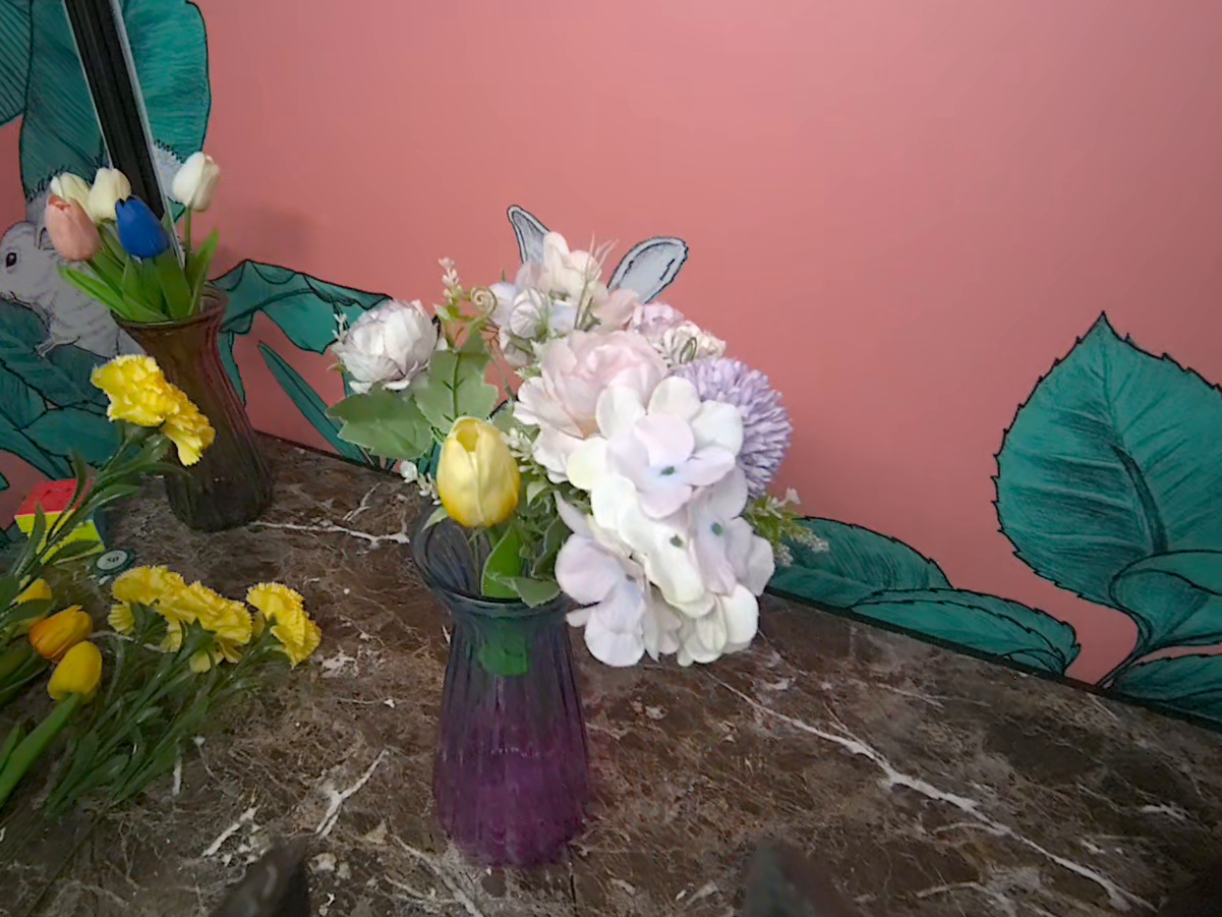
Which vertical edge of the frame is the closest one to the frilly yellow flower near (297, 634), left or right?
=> left
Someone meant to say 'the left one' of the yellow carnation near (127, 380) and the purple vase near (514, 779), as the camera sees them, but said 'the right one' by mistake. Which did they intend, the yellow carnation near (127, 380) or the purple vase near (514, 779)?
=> the yellow carnation
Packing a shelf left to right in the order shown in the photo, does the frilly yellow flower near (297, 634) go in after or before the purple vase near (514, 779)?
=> before
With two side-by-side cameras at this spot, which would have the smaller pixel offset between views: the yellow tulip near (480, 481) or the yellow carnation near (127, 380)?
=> the yellow carnation
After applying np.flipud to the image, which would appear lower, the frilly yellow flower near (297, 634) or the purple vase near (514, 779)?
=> the frilly yellow flower
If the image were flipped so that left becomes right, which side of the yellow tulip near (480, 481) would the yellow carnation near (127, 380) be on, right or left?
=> right
